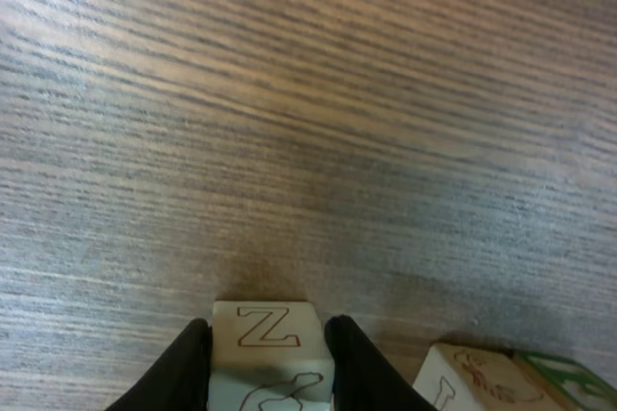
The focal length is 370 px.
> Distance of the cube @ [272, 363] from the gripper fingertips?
approx. 0.011 metres
